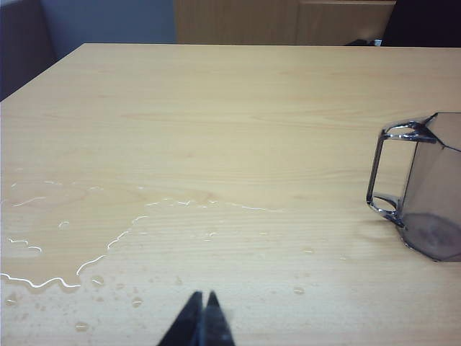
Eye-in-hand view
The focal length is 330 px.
Question: Does the mug at pixel <425, 190> lie on the left-hand or right-hand side of the gripper? Use a full sentence.
Answer: To reach the mug at pixel <425, 190>, the hand has to go right.

Question: How far does the hand have to reach forward to get level with the mug at pixel <425, 190>, in centimeters? Use a full sentence.
Answer: Ignoring sideways offset, the mug at pixel <425, 190> is ahead of the fingertips along the tool axis by 14.9 cm.

